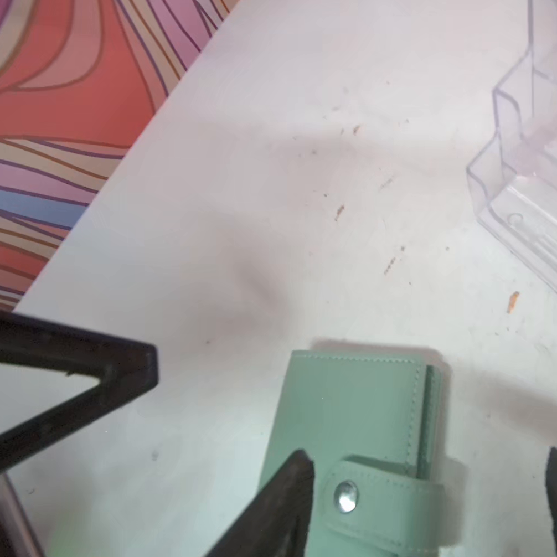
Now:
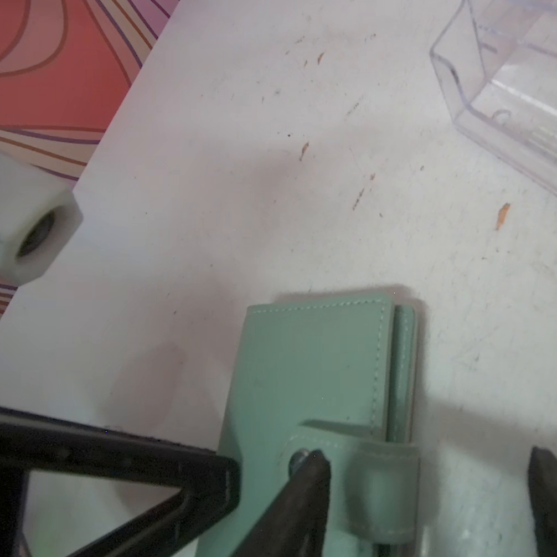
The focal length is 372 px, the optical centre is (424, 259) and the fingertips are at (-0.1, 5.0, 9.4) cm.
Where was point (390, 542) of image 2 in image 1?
out of view
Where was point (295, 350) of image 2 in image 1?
[338, 394]
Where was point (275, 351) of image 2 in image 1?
[319, 394]
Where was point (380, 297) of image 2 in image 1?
[415, 358]
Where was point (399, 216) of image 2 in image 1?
[426, 286]
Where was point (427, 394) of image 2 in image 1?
[447, 441]
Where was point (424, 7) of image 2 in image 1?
[454, 109]
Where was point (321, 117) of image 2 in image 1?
[357, 184]
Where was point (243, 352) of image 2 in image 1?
[287, 391]
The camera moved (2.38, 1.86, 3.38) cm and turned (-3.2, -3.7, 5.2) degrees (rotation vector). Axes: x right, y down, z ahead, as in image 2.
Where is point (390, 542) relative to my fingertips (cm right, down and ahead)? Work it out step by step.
Same point in image 1: out of view, so can't triangulate
Depth by eye ≈ 9.5 cm
Right of the camera ≈ -0.9 cm
Down from the camera ≈ 6.8 cm
Offset = (right, down, depth) − fingertips = (-0.9, 6.8, 9.5) − (-0.1, 5.0, 9.4) = (-0.8, 1.8, 0.1) cm
Between the fingers? maybe
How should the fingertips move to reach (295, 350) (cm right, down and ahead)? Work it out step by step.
Same point in image 1: (338, 394)
Lens distortion: small
With the camera's turn undone = (338, 394) rotated by (3.2, 3.7, -5.2) degrees = (376, 375)
Disparity in x = 376 − 295 = 81 px
Pixels from centre = 376 − 424 = -48 px
Depth = (focal length × move right − pixels from centre × move ahead) ÷ disparity = (372 × 2.38 − (-48) × 3.38) ÷ 81 = (885.36 − (-162.24)) ÷ 81 = 1047.6 ÷ 81 = 12.9 cm
Right of the camera ≈ -4.5 cm
Down from the camera ≈ 3.0 cm
Offset = (right, down, depth) − fingertips = (-4.5, 3.0, 12.9) − (-0.1, 5.0, 9.4) = (-4.4, -2.0, 3.5) cm
Between the fingers? no
